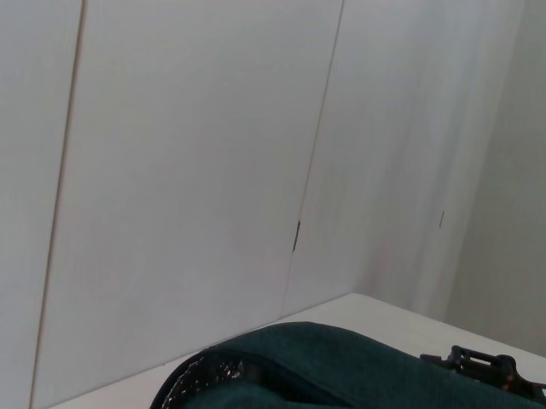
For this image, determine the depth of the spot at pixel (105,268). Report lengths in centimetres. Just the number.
45.9
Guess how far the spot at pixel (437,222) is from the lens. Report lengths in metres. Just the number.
1.355
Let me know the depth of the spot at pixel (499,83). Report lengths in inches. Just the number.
60.3
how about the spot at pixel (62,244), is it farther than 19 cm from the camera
Yes.
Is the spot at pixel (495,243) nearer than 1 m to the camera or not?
No.
